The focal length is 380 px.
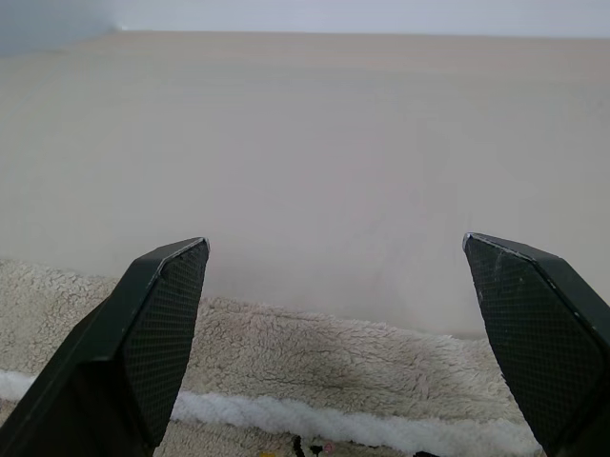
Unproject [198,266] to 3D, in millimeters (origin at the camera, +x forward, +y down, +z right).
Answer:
(97, 10, -27)

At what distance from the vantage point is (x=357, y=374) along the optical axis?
126 mm

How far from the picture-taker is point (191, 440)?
0.394 feet

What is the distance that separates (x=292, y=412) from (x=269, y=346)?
0.026 m

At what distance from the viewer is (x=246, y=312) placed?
15.1cm

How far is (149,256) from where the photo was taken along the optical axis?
7.9 centimetres

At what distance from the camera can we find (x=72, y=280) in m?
0.172

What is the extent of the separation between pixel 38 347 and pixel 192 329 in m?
0.100

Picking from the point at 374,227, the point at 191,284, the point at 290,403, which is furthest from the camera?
the point at 374,227

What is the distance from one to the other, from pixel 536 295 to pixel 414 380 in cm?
6.7

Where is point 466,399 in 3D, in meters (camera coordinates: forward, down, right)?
(0.120, 0.056, 0.053)

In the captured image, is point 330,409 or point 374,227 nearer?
point 330,409

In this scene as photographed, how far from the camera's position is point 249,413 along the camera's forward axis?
124 mm

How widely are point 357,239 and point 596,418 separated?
13.5cm

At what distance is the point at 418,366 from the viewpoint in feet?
0.425

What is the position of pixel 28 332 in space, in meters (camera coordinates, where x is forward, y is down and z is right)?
(0.153, 0.044, -0.113)

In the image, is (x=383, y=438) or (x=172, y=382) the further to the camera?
(x=383, y=438)

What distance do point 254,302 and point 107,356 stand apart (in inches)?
4.10

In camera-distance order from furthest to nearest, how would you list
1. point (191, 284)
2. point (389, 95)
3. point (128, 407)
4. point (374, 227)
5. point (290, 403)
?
point (389, 95)
point (374, 227)
point (290, 403)
point (191, 284)
point (128, 407)

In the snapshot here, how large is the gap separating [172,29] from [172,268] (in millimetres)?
901

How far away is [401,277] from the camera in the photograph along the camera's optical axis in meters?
0.166

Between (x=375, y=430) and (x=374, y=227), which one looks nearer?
(x=375, y=430)

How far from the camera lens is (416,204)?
8.51 inches
